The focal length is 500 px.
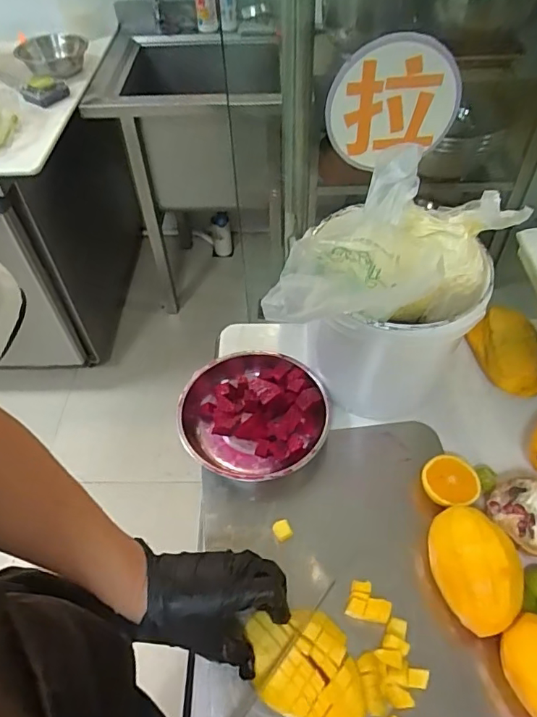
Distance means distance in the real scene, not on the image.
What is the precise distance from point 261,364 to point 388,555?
28.1 cm

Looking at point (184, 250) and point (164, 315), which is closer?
point (164, 315)

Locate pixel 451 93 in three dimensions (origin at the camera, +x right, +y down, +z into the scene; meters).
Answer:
(0.194, -0.281, 0.535)

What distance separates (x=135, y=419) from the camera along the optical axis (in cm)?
179.5

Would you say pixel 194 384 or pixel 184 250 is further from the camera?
pixel 184 250

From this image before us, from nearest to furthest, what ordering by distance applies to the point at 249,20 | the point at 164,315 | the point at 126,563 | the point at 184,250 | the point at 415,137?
the point at 126,563 → the point at 415,137 → the point at 249,20 → the point at 164,315 → the point at 184,250

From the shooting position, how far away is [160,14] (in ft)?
5.740

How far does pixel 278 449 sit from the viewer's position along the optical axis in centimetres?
60.6

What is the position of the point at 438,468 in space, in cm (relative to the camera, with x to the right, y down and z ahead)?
(19.4, 12.5, 57.6)

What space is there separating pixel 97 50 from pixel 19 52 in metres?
0.287

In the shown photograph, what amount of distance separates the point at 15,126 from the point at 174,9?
3.069ft

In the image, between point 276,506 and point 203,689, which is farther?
point 276,506

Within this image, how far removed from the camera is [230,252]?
2279mm

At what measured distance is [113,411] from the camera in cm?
179.7

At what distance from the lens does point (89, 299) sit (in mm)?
1697

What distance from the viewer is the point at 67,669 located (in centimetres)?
46.9

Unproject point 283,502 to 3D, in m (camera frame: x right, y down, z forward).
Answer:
(0.018, 0.170, 0.595)

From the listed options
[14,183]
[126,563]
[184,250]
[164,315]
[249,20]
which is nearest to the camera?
[126,563]

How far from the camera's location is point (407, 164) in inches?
19.20

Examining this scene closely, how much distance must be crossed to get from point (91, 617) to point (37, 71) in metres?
1.517

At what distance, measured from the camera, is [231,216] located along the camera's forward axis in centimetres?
206.7

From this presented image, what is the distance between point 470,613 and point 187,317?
5.589 ft

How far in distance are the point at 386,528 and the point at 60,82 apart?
1388 mm
